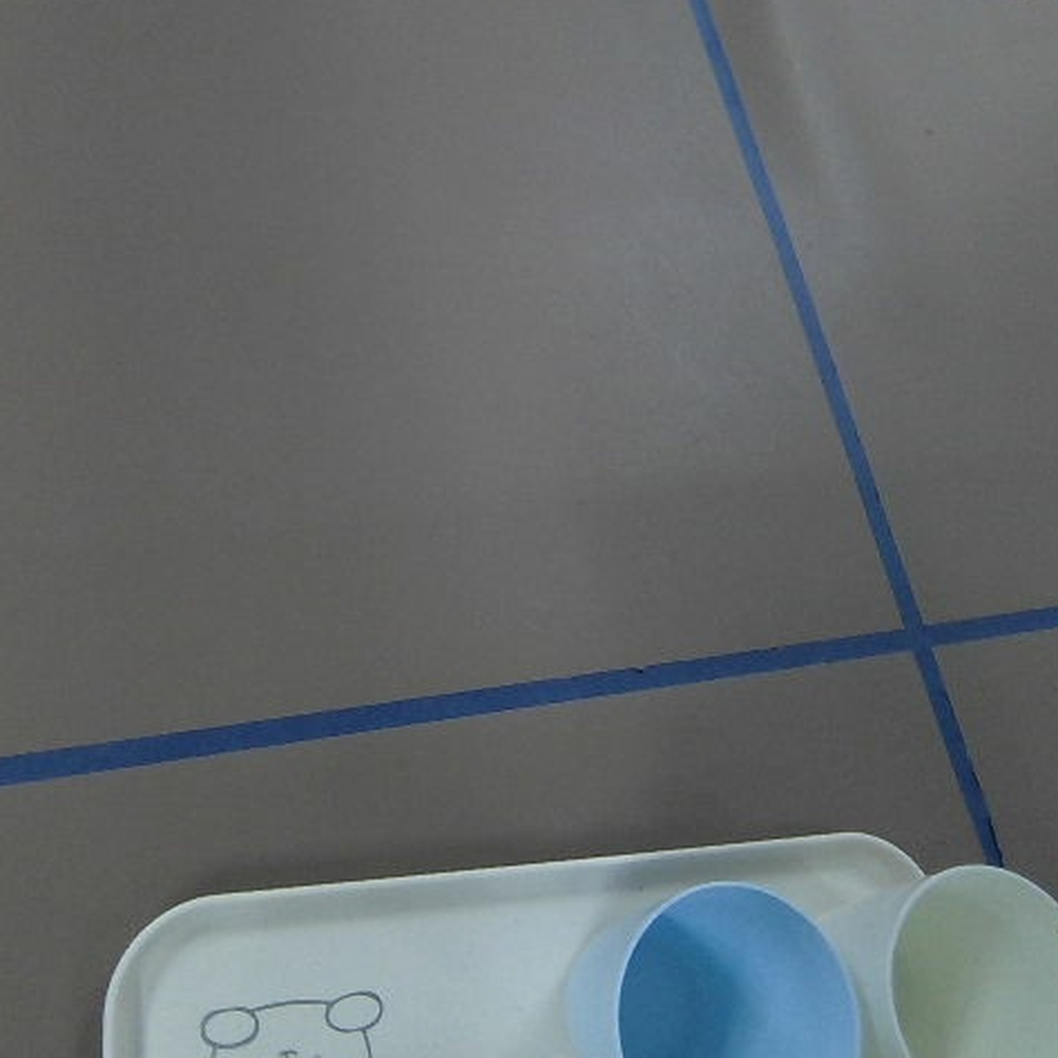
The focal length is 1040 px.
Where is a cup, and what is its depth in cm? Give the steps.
Pixel: (722, 974)
Edge pixels: (572, 969), (844, 969)
Size in pixels = 844 − 572 = 272 px
Physical size ≈ 9.1 cm
Distance = focal length × physical size / size in pixels = 1040 × 9.1 / 272 = 34.8 cm
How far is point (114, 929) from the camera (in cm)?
34.9
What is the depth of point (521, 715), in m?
0.408
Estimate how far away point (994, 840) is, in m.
0.431
